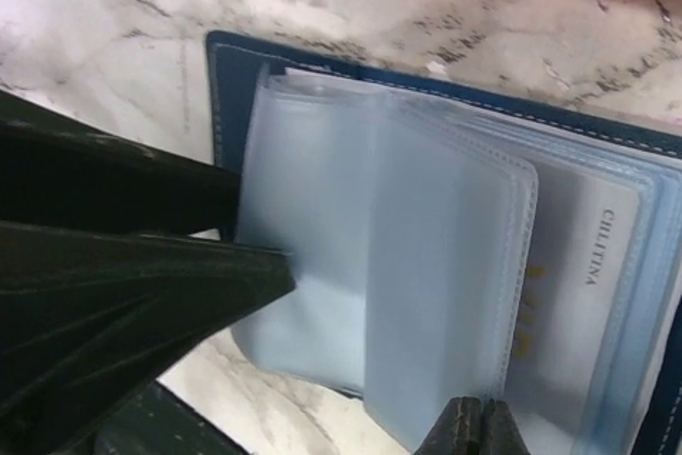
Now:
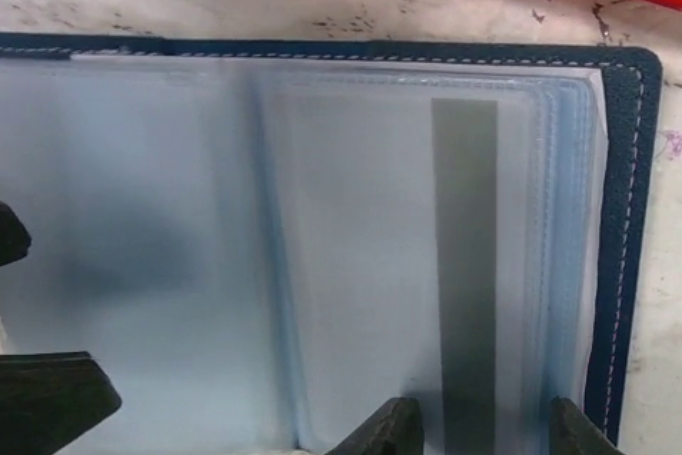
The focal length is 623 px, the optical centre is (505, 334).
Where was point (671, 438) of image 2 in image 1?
out of view
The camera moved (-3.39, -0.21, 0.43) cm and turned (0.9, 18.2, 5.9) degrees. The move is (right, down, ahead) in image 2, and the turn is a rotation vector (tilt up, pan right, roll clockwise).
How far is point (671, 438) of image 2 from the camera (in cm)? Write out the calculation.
In image 1: out of view, so can't triangulate
Estimated depth ≈ 15.4 cm
